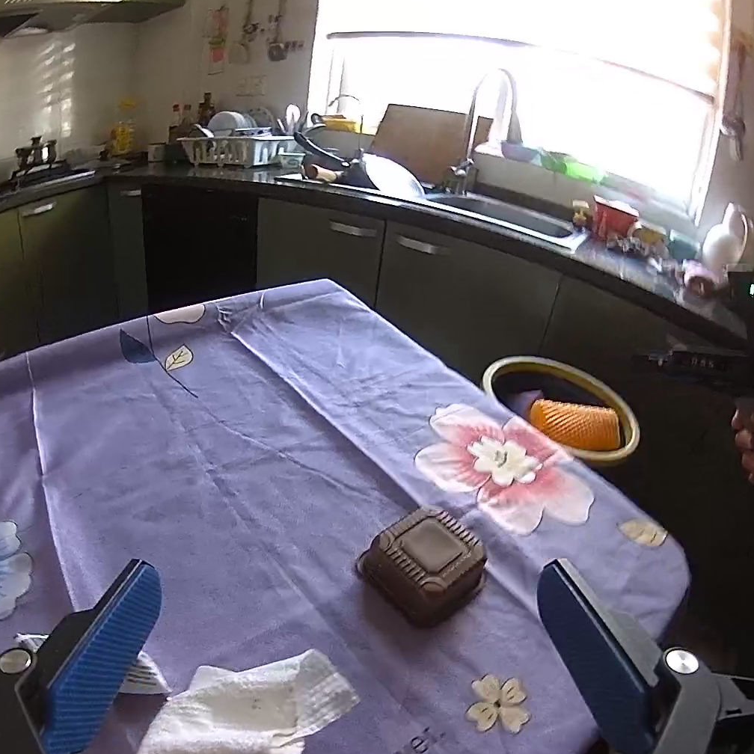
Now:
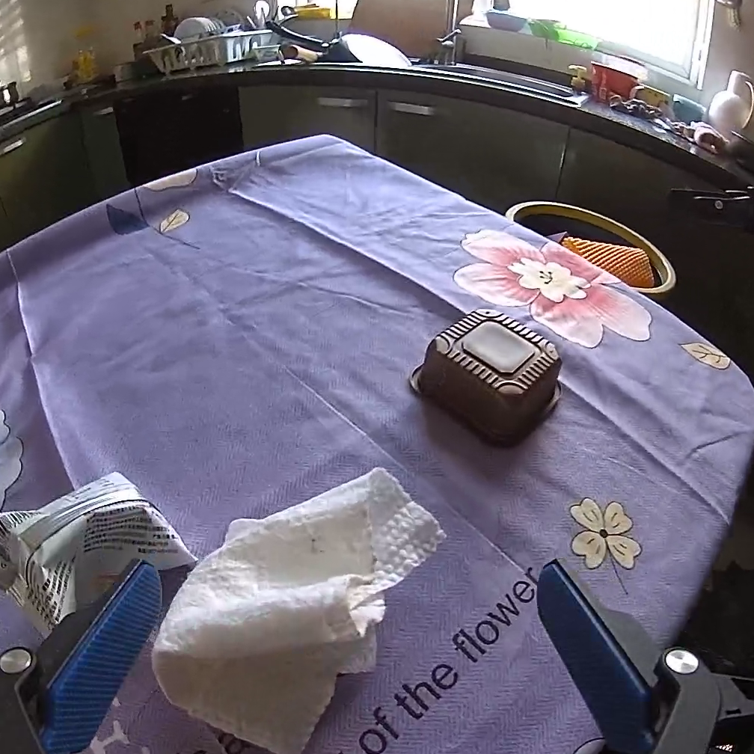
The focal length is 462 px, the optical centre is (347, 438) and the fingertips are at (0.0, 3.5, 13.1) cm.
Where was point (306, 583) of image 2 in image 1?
[246, 729]
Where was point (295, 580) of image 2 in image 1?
[239, 724]
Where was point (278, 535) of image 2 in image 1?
[230, 693]
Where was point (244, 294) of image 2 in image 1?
[230, 457]
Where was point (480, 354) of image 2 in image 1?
[414, 553]
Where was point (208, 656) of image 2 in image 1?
out of view
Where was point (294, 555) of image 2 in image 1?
[240, 708]
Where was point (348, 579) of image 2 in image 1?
[272, 734]
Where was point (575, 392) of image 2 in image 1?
[499, 580]
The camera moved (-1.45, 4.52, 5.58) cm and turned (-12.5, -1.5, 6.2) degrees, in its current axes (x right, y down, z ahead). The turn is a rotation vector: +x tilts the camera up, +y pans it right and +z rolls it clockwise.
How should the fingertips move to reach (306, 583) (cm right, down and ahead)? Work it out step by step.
In image 1: (246, 729)
Lens distortion: too large to triangulate
Depth by eye ≈ 13.3 cm
Right of the camera = (x - centre x) · depth / focal length = (306 - 347) · 13.3 / 462 = -1.2 cm
Down from the camera = (y - centre y) · depth / focal length = (583 - 438) · 13.3 / 462 = 4.2 cm
From the fingertips = (right, down, depth) - fingertips = (-1.2, 4.2, 13.3) - (0.0, 3.5, 13.1) = (-1.2, 0.7, 0.2) cm
If I closed now, would that point be between the fingertips? yes
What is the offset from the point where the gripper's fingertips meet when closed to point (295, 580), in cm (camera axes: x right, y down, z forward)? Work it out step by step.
In image 1: (239, 724)
Lens distortion: too large to triangulate
Depth by eye ≈ 13.4 cm
Right of the camera ≈ -1.6 cm
Down from the camera ≈ 4.3 cm
From the fingertips = (right, down, depth) - fingertips = (-1.6, 4.3, 13.4) - (0.0, 3.5, 13.1) = (-1.6, 0.8, 0.3) cm
If I closed now, would that point be between the fingertips? yes
